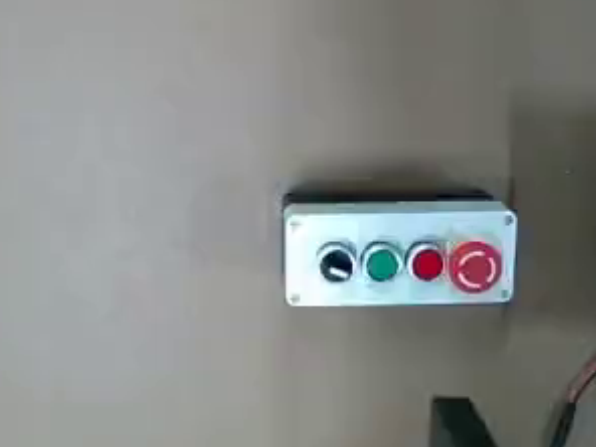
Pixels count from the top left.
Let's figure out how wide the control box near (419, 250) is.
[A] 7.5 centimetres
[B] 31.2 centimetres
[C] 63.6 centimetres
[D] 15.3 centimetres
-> A
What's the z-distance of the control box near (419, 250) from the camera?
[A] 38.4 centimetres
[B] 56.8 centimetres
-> B
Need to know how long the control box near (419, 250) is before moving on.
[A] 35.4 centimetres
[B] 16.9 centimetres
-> B
